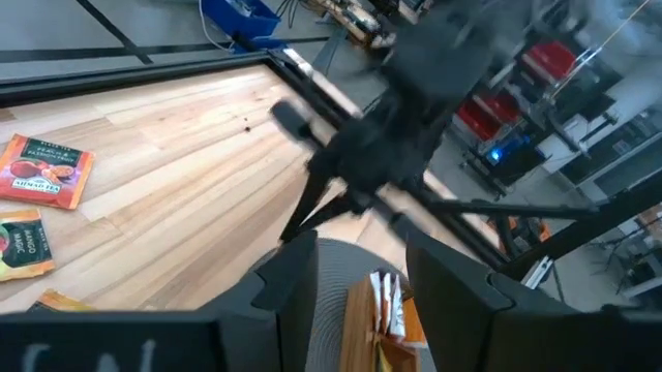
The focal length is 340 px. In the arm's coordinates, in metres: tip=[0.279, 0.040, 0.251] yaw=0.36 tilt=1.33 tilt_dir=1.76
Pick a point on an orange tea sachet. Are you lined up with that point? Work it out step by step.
Orange tea sachet: pixel (44, 168)
Going straight down, the gripper lands: below the picture
Offset right in the picture ≈ -0.181 m
Offset up in the picture ≈ 0.190 m
Picture right, in the arm's axes = (cos(yaw), sin(yaw)) = (cos(0.36), sin(0.36)) = (0.936, 0.352)
Picture up, in the arm's axes = (-sin(yaw), cos(yaw)) = (-0.352, 0.936)
Move = offset right · picture right + offset up · picture up = -0.181 · (0.936, 0.352) + 0.190 · (-0.352, 0.936) = (-0.236, 0.114) m
Goal = tip + move = (0.279, 0.040) + (-0.236, 0.114) = (0.043, 0.154) m
Length of the move = √((-0.236)² + 0.114²) = 0.262 m
Lined up (within 0.02 m)? 0.262 ≥ 0.02, so no
